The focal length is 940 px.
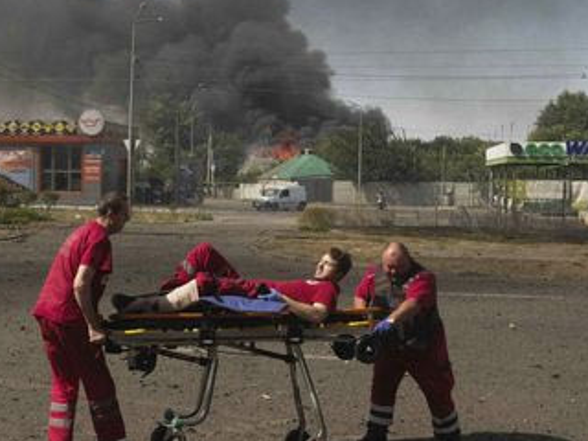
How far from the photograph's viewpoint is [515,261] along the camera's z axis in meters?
19.7

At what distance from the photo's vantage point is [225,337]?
17.5 feet

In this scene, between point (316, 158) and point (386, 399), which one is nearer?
point (386, 399)

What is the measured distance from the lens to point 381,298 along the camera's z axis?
5816 mm

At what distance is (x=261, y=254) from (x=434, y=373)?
50.8 feet

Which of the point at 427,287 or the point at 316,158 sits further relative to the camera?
the point at 316,158

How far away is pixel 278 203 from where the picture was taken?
60122 millimetres

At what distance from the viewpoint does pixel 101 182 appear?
55228mm

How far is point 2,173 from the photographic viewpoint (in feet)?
183

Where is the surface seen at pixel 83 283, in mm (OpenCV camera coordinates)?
(-1163, 351, 5156)

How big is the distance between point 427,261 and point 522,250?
455 cm

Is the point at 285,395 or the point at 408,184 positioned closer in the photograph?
the point at 285,395

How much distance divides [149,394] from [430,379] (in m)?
2.42

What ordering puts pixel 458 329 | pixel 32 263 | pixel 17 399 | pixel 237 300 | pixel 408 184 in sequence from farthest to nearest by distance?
pixel 408 184, pixel 32 263, pixel 458 329, pixel 17 399, pixel 237 300

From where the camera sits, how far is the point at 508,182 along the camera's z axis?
110ft

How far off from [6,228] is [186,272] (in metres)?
23.3

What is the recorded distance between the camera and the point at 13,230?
26788 mm

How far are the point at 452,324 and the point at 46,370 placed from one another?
502 cm

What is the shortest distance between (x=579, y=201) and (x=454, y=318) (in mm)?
30881

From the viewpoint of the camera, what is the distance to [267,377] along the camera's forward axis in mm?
7956

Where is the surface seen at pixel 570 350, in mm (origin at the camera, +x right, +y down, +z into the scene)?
(2742, 1285, 9558)

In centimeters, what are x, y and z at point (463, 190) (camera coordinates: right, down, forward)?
(1109, -200, 6223)

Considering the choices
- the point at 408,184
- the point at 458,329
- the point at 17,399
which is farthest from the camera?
the point at 408,184
